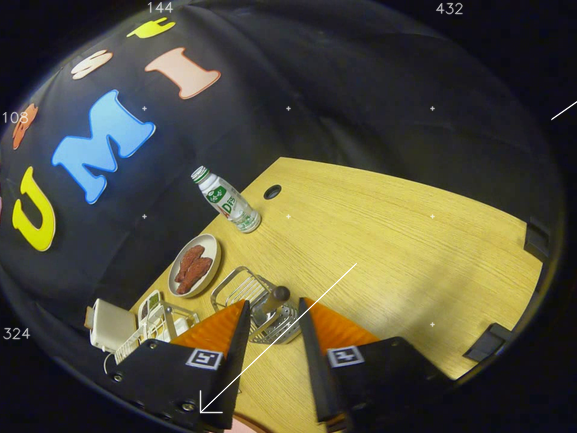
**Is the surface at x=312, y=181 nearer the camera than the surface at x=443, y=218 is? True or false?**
false

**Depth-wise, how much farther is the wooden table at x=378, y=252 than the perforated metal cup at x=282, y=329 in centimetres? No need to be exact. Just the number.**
5

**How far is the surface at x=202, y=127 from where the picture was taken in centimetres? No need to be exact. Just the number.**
54

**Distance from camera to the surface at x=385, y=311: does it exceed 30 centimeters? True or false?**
false

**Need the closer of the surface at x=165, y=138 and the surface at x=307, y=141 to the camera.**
surface at x=165, y=138

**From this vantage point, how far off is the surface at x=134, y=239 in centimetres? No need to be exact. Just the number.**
53

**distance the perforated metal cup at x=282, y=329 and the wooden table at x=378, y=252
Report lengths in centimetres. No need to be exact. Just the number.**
17

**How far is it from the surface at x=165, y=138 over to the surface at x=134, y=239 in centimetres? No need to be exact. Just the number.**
41

